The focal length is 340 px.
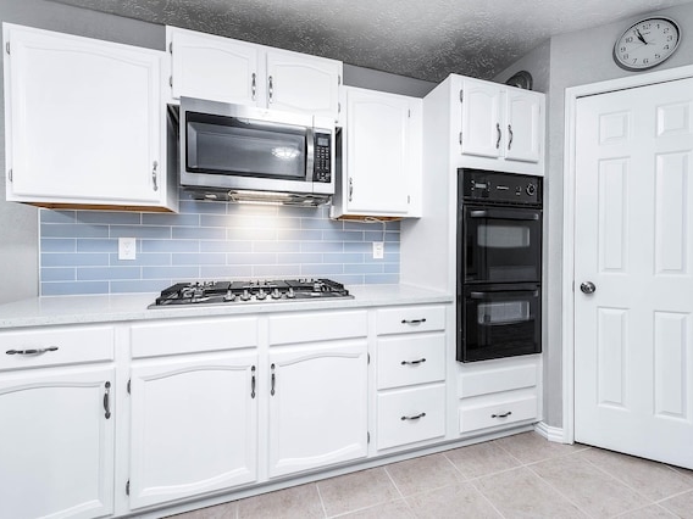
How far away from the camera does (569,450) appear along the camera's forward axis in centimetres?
201

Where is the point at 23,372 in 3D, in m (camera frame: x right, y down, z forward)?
(-1.26, 0.44, 1.36)

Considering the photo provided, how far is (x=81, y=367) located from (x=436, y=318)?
5.60 ft

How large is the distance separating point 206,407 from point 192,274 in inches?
33.7

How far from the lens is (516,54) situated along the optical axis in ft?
7.74

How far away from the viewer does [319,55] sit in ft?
7.78

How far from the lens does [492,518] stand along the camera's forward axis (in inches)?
59.3

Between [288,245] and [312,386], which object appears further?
[288,245]

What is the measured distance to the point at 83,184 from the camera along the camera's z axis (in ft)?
5.35

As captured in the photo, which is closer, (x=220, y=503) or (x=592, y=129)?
(x=220, y=503)

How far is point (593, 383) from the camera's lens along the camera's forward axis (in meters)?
2.03

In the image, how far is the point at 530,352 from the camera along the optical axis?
2112 millimetres

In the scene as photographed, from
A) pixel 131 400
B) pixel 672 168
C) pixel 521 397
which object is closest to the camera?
pixel 131 400

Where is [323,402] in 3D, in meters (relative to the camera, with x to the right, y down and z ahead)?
(-0.11, 0.74, 1.74)

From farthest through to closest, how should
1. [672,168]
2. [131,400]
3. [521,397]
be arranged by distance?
[521,397] > [672,168] > [131,400]

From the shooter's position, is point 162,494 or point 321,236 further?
point 321,236

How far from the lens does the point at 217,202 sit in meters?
2.14

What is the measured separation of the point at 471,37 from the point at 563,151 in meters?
0.94

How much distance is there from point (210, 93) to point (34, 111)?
29.7 inches

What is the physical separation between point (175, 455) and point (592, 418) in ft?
7.65

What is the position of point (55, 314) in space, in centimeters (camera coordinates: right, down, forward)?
(-116, 22, 139)

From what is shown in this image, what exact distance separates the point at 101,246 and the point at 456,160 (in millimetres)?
2114

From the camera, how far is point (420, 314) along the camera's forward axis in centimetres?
193
